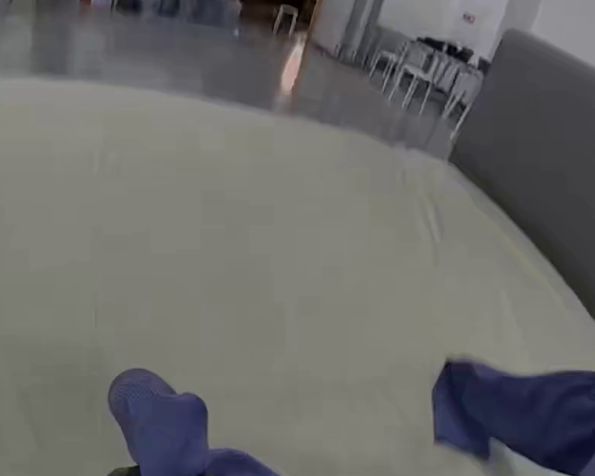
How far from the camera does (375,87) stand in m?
5.66

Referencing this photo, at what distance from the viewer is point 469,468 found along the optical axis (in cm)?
45.4

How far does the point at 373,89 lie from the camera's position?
5.45 meters

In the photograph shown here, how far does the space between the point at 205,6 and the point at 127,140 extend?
5649 mm

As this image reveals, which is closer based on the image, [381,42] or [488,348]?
[488,348]

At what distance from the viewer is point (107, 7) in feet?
17.11

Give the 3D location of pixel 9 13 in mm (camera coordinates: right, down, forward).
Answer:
(-3001, -2704, 3775)

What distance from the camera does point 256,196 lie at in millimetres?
760

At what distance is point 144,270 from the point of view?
0.50 meters

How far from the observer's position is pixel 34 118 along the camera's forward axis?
729 millimetres

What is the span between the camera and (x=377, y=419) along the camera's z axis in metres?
0.46

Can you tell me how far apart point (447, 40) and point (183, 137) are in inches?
324.14

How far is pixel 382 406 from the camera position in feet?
1.57

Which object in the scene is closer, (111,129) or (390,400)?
(390,400)

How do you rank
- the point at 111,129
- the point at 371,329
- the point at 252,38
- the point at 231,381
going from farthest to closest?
the point at 252,38 > the point at 111,129 > the point at 371,329 > the point at 231,381

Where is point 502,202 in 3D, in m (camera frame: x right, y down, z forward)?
(0.636, -0.116, 1.277)

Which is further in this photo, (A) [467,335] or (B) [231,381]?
(A) [467,335]

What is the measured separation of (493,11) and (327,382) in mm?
8199

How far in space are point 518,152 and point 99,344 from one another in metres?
1.26

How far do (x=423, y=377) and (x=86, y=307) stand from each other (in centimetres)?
42.7

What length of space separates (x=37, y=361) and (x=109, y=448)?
0.11 m

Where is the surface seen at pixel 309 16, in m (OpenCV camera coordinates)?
(0.433, -3.888, 7.248)

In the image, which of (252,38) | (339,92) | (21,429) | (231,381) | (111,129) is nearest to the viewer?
(21,429)
